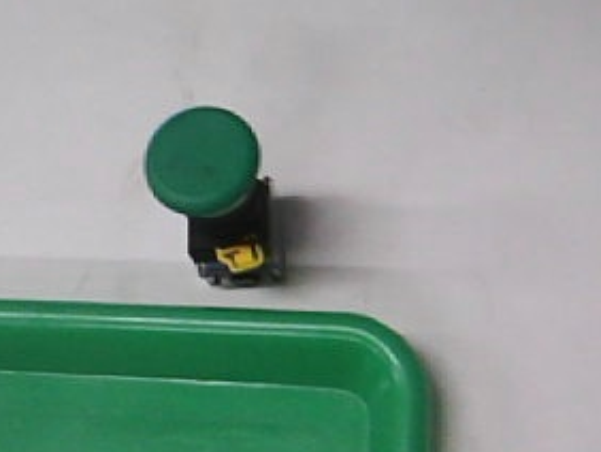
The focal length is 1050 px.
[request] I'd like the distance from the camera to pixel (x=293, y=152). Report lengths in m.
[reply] About 0.419 meters.
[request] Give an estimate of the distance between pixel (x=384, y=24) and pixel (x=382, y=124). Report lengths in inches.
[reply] Just about 1.9 inches.
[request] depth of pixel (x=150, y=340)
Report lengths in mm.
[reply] Estimated at 371 millimeters.
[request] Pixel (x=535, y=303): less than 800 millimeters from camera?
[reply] yes
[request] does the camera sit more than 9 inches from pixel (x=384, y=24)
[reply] yes
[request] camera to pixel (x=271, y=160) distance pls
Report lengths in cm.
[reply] Close to 41.9 centimeters.
